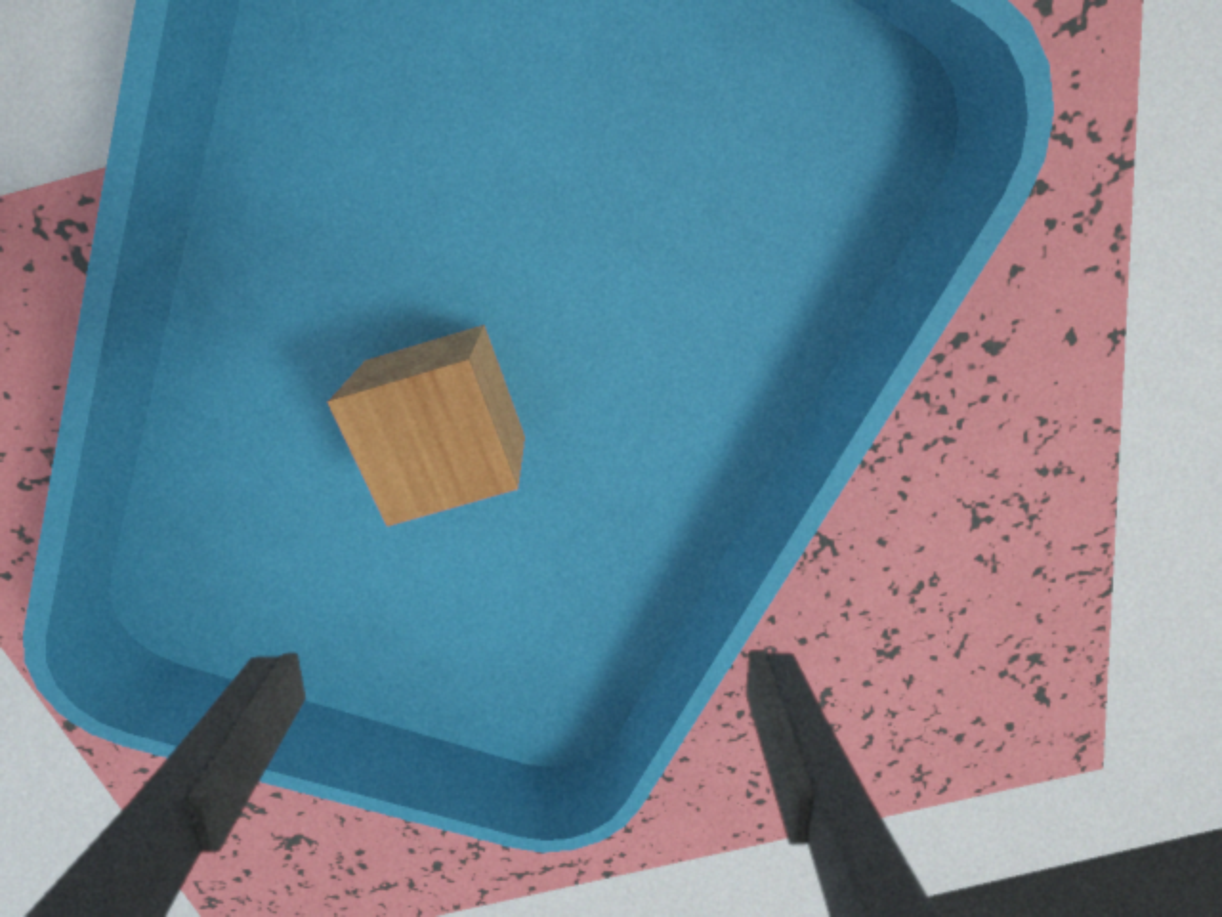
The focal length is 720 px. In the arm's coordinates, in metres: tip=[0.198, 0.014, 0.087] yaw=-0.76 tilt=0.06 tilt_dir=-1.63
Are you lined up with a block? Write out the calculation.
Block: pixel (432, 426)
Going straight down, the gripper lands at: (548, 372)
Error right in the image ≈ -0.030 m
Error up in the image ≈ -0.003 m
Image right, in the arm's axes = (cos(yaw), sin(yaw)) = (cos(-0.76), sin(-0.76)) = (0.725, -0.689)
Image up, in the arm's axes = (-sin(yaw), cos(yaw)) = (0.689, 0.725)
Move = error right × image right + error up × image up = -0.030 × (0.725, -0.689) + (-0.003) × (0.689, 0.725) = (-0.024, 0.018) m
Target = tip + move = (0.198, 0.014) + (-0.024, 0.018) = (0.174, 0.032) m
Distance to move = √((-0.024)² + 0.018²) = 0.030 m
Lined up (within 0.02 m)? 0.030 ≥ 0.02, so no
